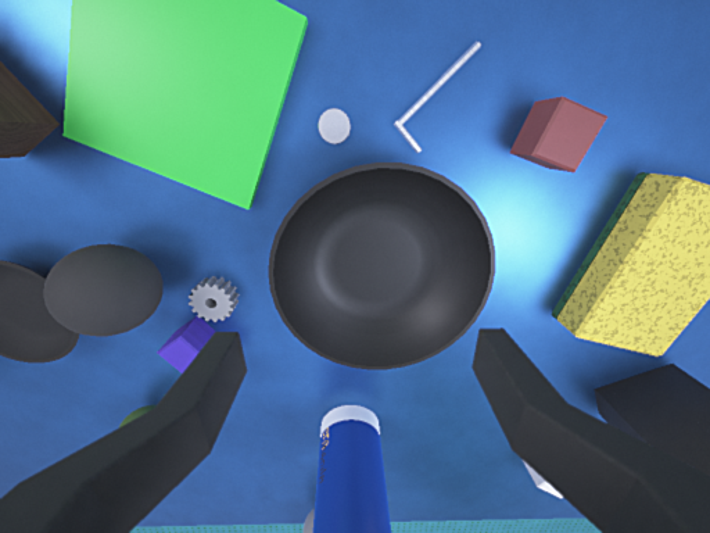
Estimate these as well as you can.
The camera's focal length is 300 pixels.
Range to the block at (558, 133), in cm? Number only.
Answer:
16
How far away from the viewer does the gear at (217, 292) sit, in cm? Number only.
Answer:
21
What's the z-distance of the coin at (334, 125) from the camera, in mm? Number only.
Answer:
179
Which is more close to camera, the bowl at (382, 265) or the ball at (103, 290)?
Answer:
ball
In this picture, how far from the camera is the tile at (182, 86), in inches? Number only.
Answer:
6
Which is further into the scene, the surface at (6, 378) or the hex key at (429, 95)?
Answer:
surface at (6, 378)
